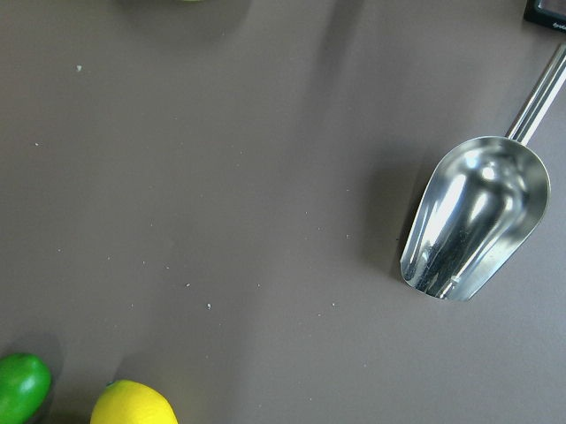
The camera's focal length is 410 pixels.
Operator: What is the depth value of pixel 123,54?
Robot: approx. 391 millimetres
Operator: What's the camera depth reading for pixel 133,148?
Robot: approx. 385 millimetres
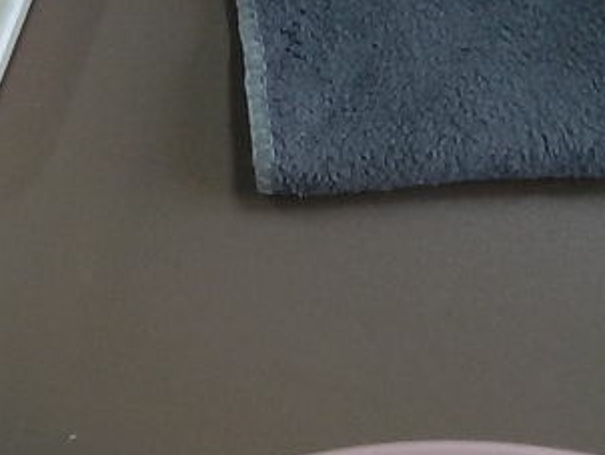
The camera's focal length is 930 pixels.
Operator: What is the depth value of pixel 149,195?
Robot: approx. 253 millimetres
Operator: What's the camera depth reading for pixel 439,197?
Robot: approx. 252 millimetres
